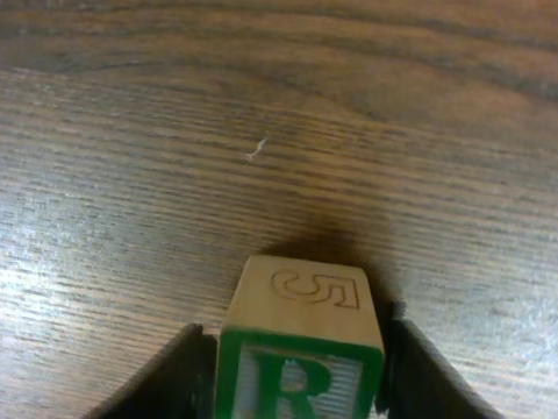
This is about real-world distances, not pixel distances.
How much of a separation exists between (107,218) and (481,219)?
93 mm

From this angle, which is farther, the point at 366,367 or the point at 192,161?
the point at 192,161

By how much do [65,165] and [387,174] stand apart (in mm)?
80

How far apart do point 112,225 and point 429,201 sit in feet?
0.263

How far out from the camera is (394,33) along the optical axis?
0.257 feet

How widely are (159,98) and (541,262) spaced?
9.9cm

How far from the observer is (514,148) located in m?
0.083

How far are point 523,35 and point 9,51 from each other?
114 mm

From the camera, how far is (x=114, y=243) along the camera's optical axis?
0.100 meters

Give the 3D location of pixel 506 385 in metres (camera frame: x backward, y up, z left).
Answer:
(-0.102, -0.048, -0.062)

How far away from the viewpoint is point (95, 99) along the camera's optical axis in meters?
0.089

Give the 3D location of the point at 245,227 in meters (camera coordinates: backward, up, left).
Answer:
(-0.095, -0.005, 0.008)

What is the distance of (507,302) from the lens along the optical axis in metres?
0.095

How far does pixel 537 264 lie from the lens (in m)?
0.091

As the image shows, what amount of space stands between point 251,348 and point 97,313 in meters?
0.061

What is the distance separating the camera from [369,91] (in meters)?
0.083

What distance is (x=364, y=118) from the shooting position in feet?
0.277

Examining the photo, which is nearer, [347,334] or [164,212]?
[347,334]

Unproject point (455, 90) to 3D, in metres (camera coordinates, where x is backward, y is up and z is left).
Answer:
(-0.081, 0.026, -0.038)

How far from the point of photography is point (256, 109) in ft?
0.282

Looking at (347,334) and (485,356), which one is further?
(485,356)
